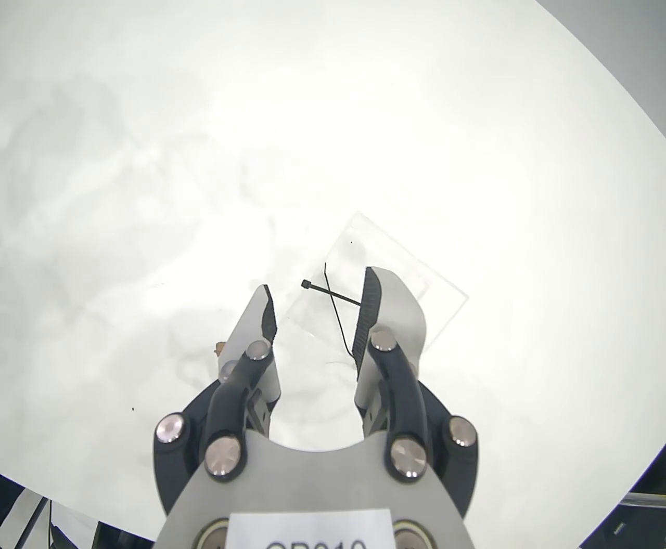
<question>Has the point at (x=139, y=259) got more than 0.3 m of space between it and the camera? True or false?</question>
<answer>false</answer>
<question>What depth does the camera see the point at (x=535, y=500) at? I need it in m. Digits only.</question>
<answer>0.258</answer>
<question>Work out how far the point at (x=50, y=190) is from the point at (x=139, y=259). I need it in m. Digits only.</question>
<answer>0.079</answer>
